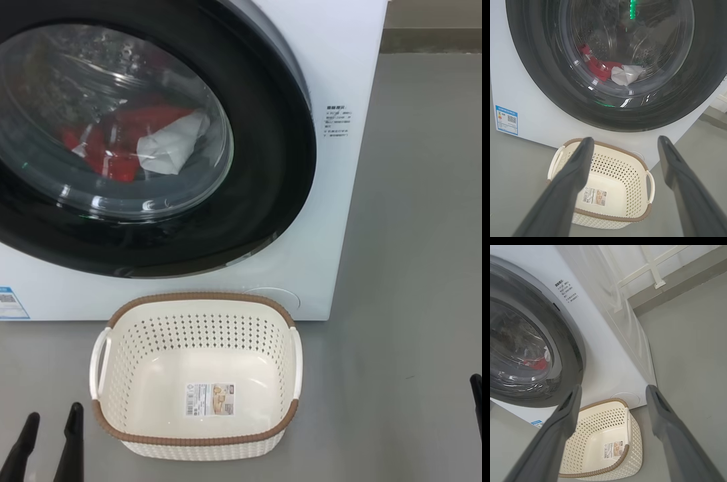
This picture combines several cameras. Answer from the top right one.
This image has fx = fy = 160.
Operator: how far away is the point at column 649, row 168 from the camera in this shot
(Unit: inches) A rough figure will do. Number only.
Robot: 26
Operator: Can you tell if the point at column 637, row 92 is closer to the camera than the point at column 675, row 179?
Robot: no
Operator: Judge whether the point at column 688, row 147 lies more than 30 in away from the camera.
Robot: yes
Operator: how much farther is the point at column 669, row 131 compared to the point at column 524, row 41
(Unit: inches) A rough figure will do. Number only.
Robot: 5
